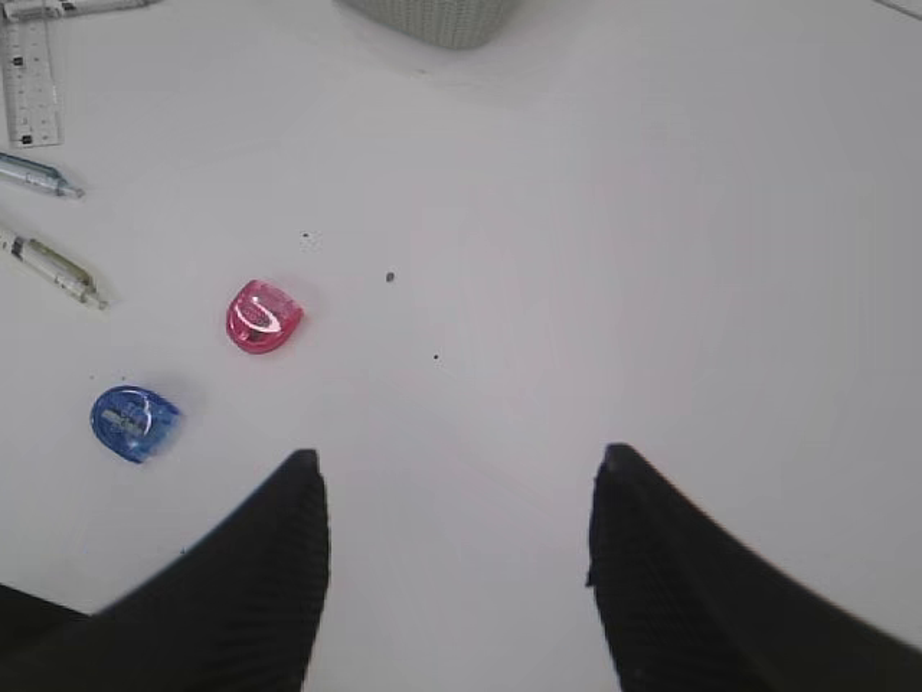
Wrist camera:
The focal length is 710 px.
> If y coordinates were measured upward from the bottom edge of the photo, which of the blue pencil sharpener at (136, 421) or the red pencil sharpener at (264, 316) would have the smaller y?
A) the blue pencil sharpener
B) the red pencil sharpener
A
> In pixel coordinates with the origin at the top-left and y increasing downward, which has the larger y value: the blue pencil sharpener at (136, 421) or the red pencil sharpener at (264, 316)?
A) the blue pencil sharpener
B) the red pencil sharpener
A
